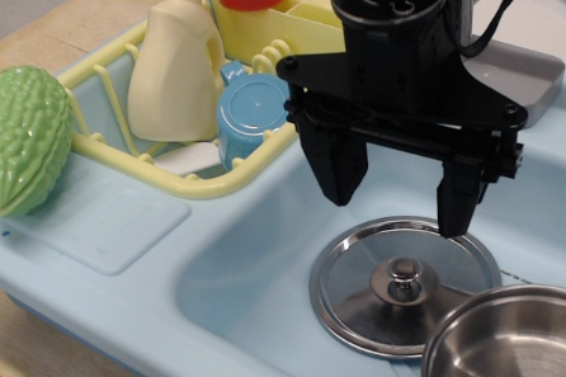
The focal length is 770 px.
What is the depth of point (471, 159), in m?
0.29
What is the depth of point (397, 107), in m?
0.28
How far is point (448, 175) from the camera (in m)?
0.30
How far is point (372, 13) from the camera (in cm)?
25.0
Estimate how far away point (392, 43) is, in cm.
26.3
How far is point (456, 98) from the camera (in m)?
0.29
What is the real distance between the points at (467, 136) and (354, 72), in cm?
4.8
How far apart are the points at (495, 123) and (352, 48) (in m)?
0.06
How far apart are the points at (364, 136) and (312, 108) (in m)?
0.02
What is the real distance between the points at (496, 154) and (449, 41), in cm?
4.7
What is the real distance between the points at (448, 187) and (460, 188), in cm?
0.5
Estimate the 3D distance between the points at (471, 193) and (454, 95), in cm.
3.8
